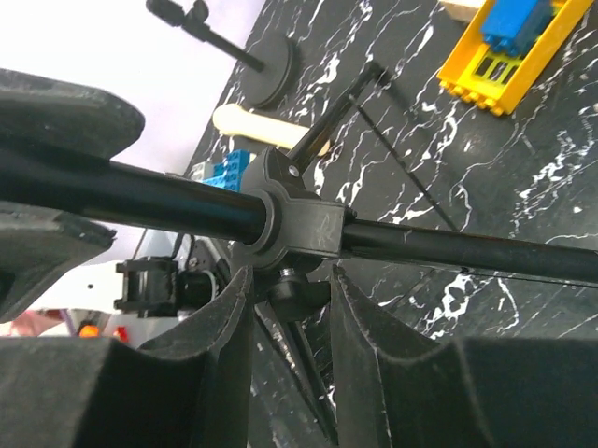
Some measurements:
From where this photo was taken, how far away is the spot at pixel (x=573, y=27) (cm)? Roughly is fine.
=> 28 centimeters.
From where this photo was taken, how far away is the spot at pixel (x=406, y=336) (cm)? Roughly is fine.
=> 8 centimeters.
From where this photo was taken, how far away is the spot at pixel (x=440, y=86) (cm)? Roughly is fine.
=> 36 centimeters.
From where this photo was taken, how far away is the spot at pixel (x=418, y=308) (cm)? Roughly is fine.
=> 34 centimeters.
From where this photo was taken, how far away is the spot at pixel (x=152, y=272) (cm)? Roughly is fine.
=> 48 centimeters.
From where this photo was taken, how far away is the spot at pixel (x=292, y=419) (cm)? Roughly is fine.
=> 43 centimeters.
